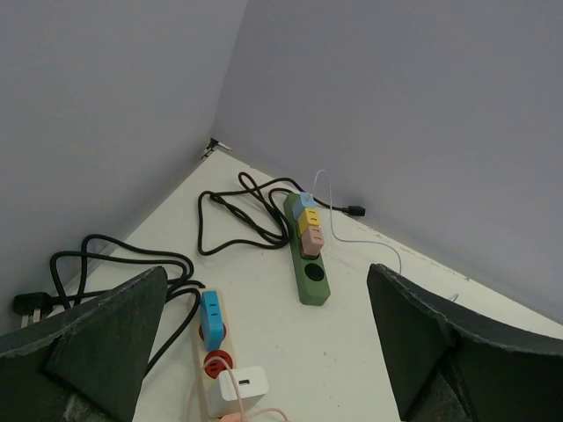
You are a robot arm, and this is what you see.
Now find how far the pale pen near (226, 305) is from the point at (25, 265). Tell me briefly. This photo doesn't show any pale pen.
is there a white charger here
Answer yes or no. yes
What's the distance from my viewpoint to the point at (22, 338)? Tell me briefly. Estimated at 7.8 cm.
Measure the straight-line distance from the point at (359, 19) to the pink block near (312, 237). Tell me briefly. Around 39.2 cm.
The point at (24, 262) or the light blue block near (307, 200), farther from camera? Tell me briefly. The more distant is the light blue block near (307, 200).
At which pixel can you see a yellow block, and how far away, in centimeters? (310, 218), 61.6 cm
